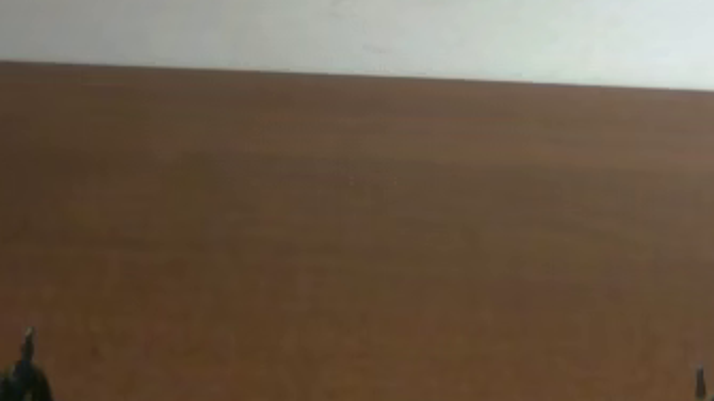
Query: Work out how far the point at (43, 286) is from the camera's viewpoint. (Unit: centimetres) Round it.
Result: Around 38 cm
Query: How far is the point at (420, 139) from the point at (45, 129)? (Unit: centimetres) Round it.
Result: Around 28 cm
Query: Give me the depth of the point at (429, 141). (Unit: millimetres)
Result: Around 513 mm
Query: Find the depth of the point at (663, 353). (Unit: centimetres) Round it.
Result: Around 33 cm
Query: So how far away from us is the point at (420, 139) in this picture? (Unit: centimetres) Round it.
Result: Around 52 cm
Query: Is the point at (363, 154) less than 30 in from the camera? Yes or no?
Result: Yes
